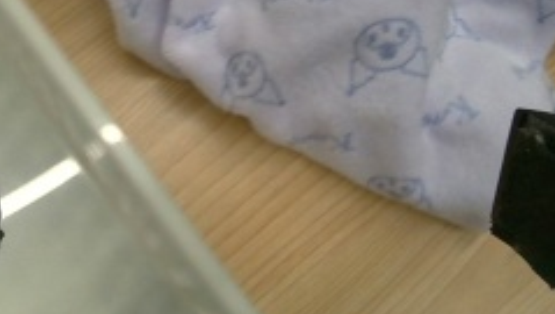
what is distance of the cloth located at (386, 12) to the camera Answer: About 16.8 cm
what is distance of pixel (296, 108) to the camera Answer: About 18.6 cm
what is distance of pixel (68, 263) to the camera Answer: About 18.4 cm
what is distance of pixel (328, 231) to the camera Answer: About 21.3 cm
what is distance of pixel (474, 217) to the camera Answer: About 20.6 cm
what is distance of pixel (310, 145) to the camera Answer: About 19.8 cm
